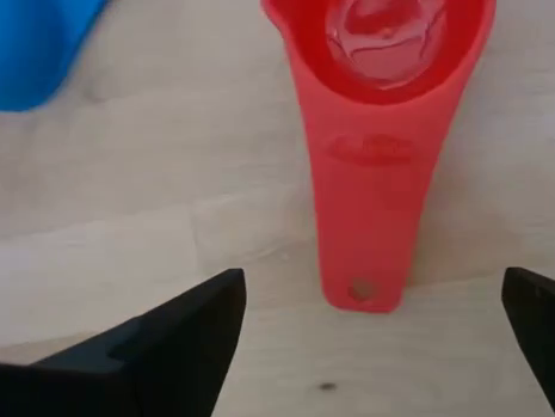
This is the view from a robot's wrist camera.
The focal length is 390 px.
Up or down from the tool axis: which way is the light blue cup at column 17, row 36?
up
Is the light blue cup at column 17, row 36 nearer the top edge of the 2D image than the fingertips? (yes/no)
yes
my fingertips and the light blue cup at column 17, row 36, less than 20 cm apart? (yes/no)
yes
